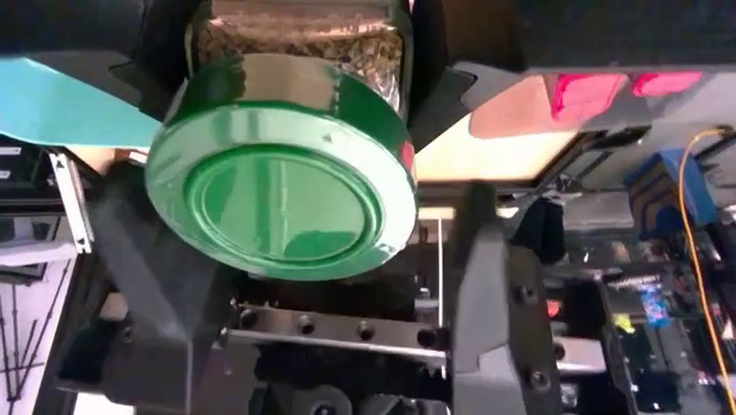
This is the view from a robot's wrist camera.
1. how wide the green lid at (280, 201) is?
4.4 cm
